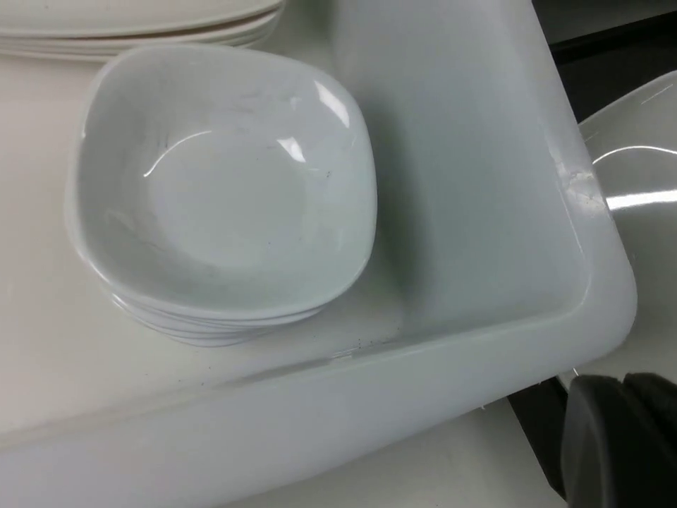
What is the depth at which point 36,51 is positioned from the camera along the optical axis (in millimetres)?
326

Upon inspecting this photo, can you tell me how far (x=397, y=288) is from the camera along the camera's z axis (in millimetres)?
351

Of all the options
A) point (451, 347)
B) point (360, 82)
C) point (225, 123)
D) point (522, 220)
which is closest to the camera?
point (451, 347)

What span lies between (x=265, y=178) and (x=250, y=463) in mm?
148

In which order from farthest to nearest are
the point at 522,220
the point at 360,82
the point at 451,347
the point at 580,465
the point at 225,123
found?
1. the point at 360,82
2. the point at 225,123
3. the point at 522,220
4. the point at 451,347
5. the point at 580,465

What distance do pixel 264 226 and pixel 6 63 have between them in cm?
17.5

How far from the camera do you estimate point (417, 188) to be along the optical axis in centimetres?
32.3

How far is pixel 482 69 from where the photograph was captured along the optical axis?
0.850 ft

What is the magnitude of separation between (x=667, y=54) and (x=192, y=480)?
45.3cm

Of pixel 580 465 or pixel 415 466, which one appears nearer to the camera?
pixel 580 465

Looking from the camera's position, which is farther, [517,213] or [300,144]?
[300,144]

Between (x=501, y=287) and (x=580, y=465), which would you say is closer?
(x=580, y=465)

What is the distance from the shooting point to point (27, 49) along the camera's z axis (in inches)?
12.69

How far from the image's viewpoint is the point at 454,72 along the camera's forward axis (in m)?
0.277

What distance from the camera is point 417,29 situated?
0.299 meters

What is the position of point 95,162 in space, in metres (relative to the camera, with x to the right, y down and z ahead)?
(-0.096, -0.036, 0.259)

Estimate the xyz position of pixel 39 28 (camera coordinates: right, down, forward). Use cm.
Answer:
(-14.3, -10.8, 31.5)

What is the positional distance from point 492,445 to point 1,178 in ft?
0.935

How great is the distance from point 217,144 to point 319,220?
0.058 meters

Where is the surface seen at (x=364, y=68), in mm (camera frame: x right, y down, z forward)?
(15, -104, 358)

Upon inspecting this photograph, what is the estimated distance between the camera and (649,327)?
38.4 cm

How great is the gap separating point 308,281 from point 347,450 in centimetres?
9.4

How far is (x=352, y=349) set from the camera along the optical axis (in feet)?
1.108
